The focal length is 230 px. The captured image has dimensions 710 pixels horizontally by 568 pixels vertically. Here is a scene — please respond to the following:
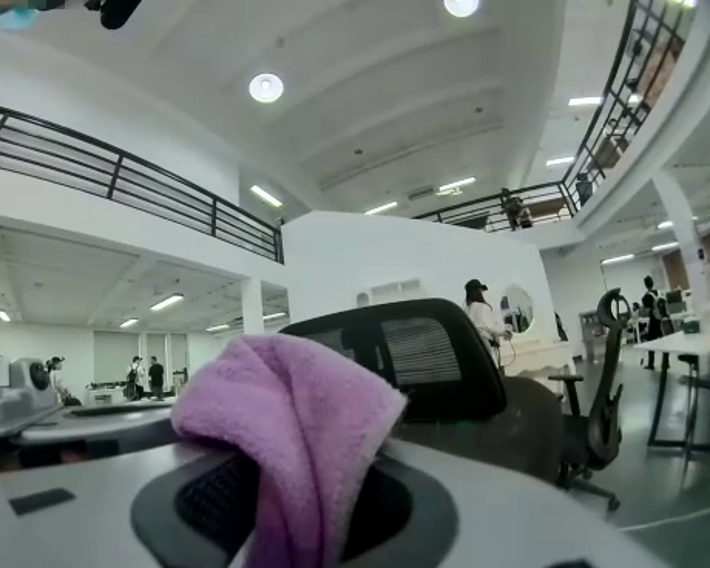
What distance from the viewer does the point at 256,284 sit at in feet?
10.843

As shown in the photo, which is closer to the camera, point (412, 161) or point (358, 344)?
point (358, 344)

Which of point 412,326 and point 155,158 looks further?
point 155,158

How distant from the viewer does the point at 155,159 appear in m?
2.253

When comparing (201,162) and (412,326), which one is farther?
(201,162)

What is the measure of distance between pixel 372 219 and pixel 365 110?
3.075 metres

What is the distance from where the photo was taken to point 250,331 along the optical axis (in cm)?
303.3

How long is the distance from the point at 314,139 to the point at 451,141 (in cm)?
342.0

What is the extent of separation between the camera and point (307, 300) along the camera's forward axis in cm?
374.2

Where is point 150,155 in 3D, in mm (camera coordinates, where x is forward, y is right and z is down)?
(2192, -2562, -1850)

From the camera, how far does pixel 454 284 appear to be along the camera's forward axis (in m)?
3.031

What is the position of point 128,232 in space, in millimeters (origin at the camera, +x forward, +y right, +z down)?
(1648, -2189, -611)

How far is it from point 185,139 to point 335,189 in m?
4.567

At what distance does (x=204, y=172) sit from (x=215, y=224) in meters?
0.991

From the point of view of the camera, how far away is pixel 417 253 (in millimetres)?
3278

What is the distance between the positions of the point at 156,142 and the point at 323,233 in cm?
291.3

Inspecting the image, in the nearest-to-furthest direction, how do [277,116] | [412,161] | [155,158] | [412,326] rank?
[412,326] → [155,158] → [277,116] → [412,161]

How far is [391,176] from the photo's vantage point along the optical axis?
674.2 cm

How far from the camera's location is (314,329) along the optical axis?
34.5 cm

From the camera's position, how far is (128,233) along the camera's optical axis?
1.645 meters

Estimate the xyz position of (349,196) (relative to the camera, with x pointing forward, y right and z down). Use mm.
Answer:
(7339, -113, -2763)

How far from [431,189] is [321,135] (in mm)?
3677

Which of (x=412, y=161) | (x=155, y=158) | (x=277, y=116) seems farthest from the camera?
(x=412, y=161)
